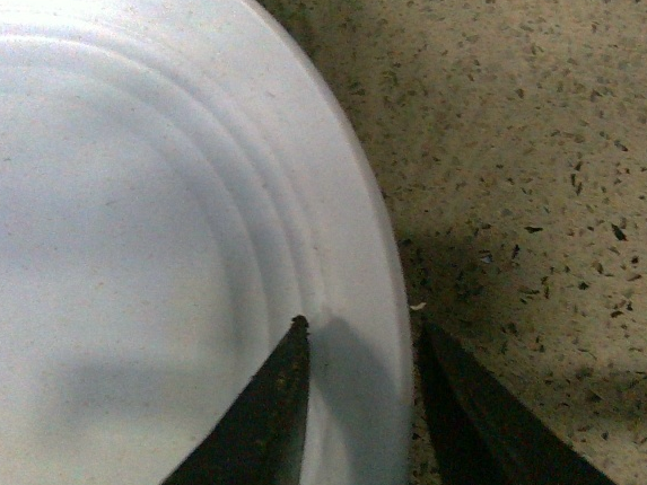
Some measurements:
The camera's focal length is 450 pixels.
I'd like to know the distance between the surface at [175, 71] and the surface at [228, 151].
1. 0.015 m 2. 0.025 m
2.
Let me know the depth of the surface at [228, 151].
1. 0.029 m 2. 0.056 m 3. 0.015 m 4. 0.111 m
4.
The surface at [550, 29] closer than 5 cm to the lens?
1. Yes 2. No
2.
